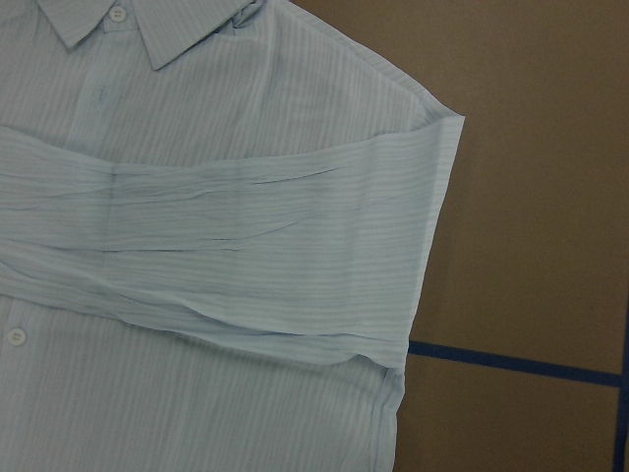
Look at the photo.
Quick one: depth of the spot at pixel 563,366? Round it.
Approximately 34 centimetres.
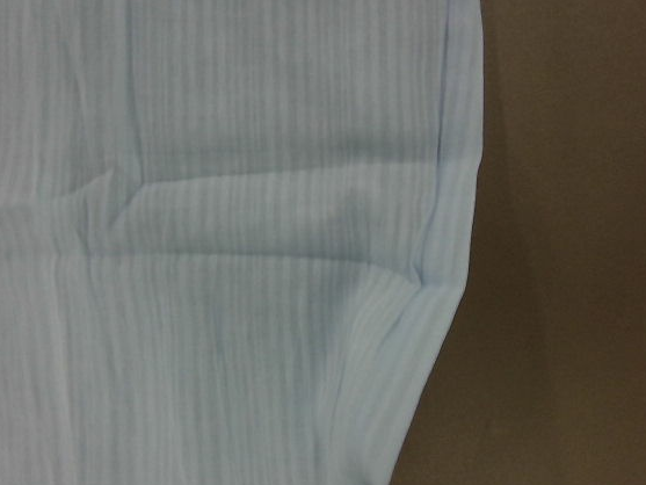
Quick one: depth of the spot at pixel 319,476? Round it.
Approximately 20 centimetres.
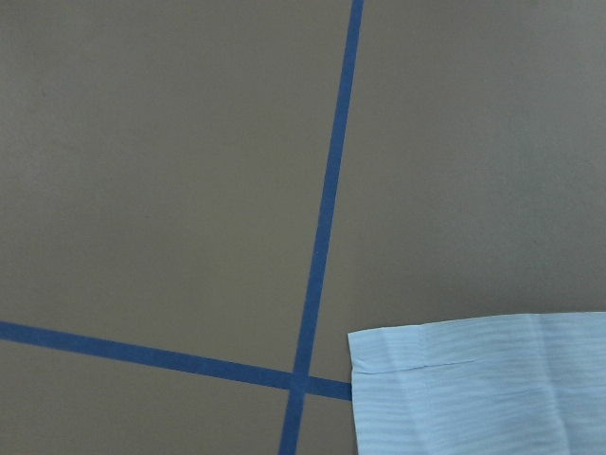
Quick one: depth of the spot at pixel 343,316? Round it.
Approximately 28 centimetres.
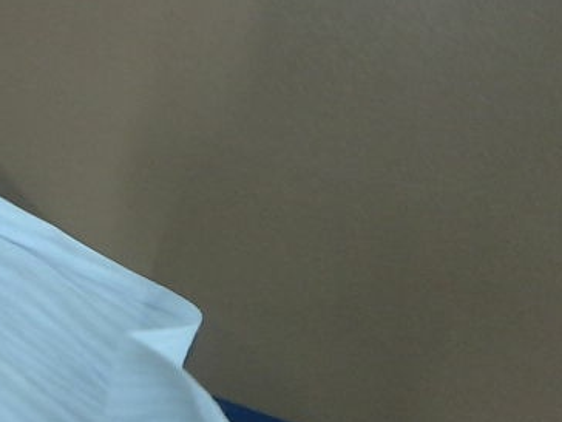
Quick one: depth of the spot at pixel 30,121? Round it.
Approximately 22 centimetres.
